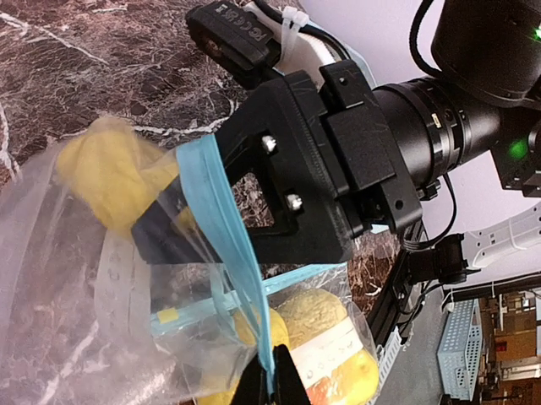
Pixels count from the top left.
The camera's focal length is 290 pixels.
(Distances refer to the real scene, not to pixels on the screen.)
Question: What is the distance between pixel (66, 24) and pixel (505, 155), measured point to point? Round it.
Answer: 15 inches

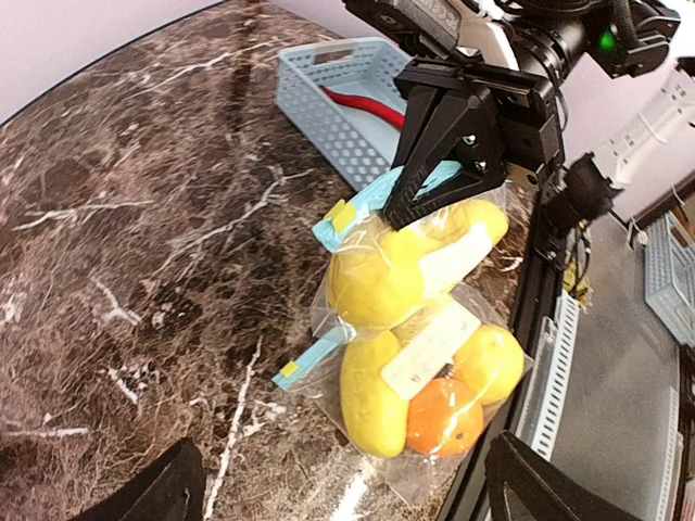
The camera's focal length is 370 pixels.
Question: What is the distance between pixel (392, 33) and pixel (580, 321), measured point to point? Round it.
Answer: 20 inches

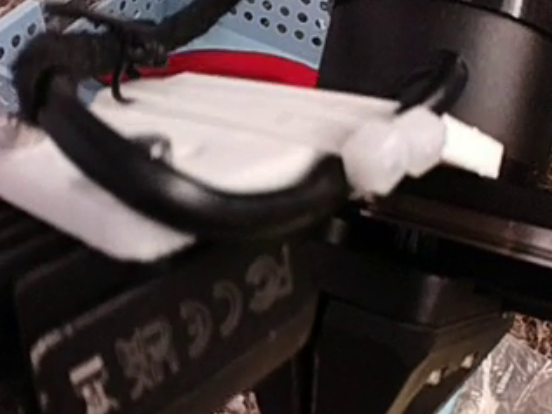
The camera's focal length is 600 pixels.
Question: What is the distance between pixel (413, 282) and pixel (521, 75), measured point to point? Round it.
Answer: 2 inches

